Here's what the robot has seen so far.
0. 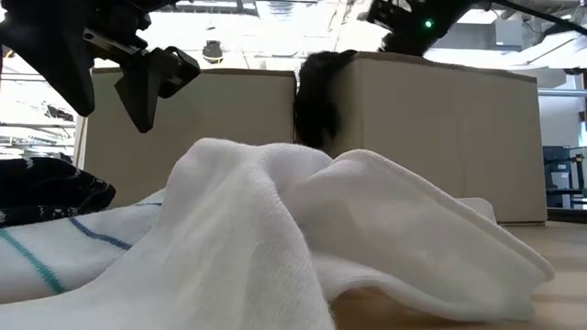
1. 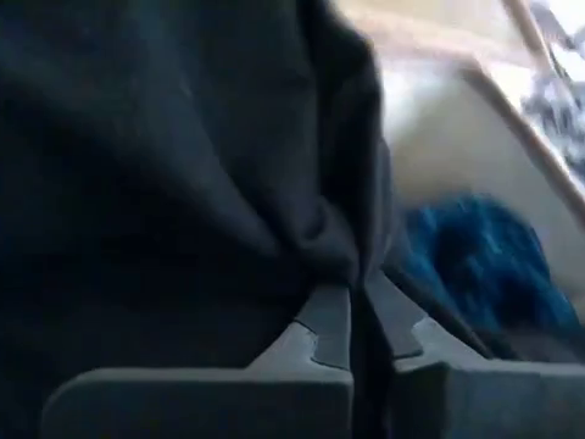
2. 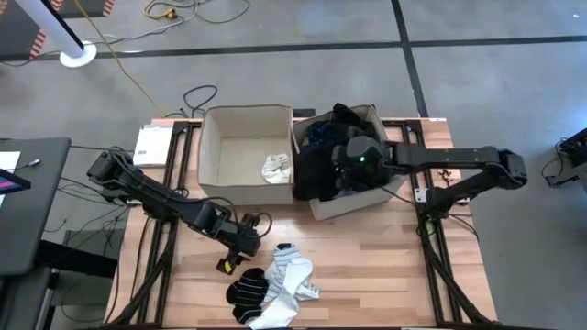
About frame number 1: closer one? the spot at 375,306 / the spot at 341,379 The spot at 341,379
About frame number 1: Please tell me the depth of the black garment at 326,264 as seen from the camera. 0.096 meters
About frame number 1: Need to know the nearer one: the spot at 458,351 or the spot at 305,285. The spot at 458,351
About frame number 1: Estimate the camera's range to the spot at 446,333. 0.069 meters
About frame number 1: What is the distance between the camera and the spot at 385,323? 0.072 meters
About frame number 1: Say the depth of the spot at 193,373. 0.036 meters
